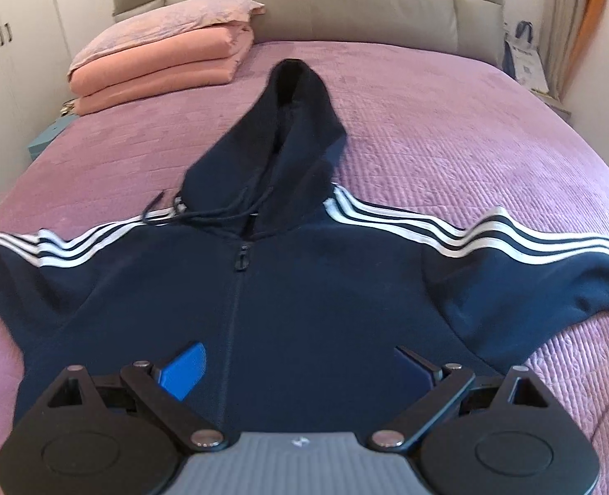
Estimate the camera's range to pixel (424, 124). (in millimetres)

Somewhere near 570 mm.

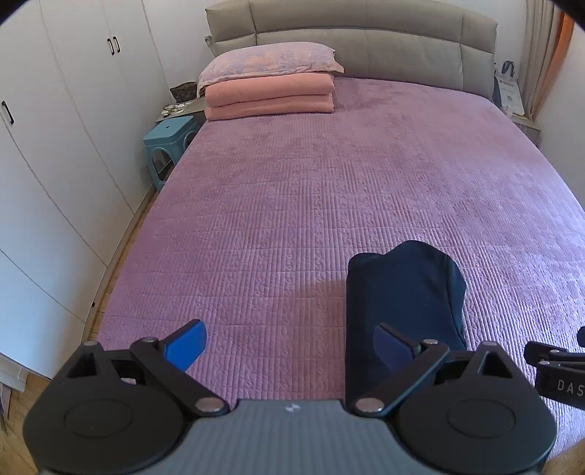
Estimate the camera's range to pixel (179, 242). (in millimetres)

Somewhere near 711 mm.

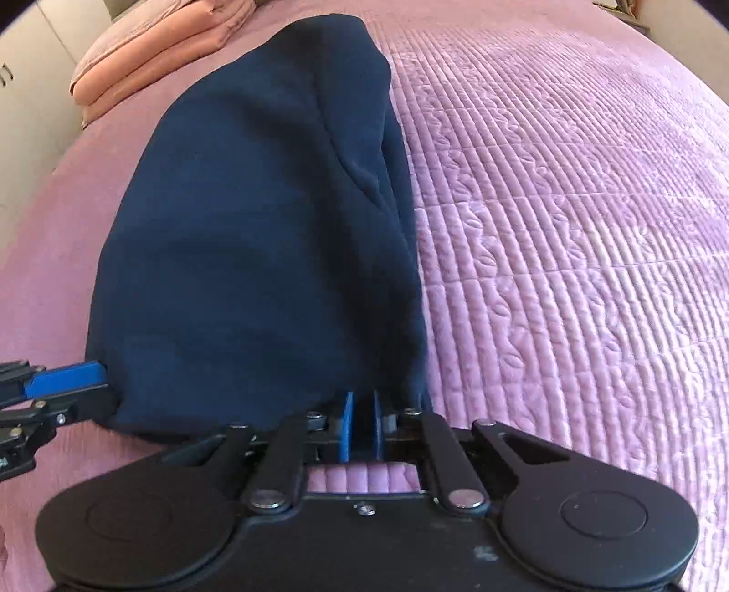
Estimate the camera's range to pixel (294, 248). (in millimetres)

Somewhere near 167 mm.

